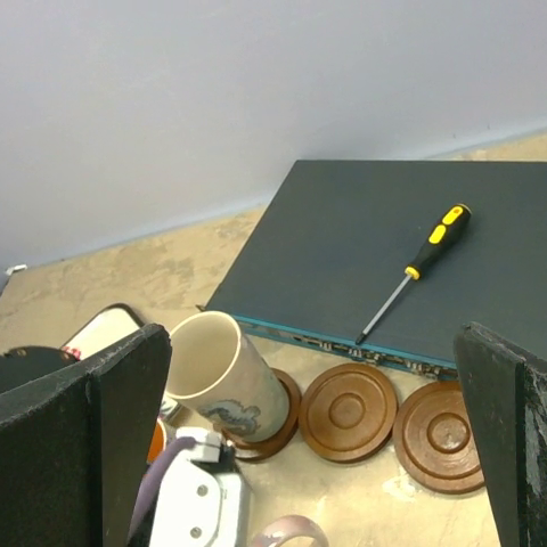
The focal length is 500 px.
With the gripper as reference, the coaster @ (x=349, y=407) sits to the right.
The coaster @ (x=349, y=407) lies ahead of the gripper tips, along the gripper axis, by six inches.
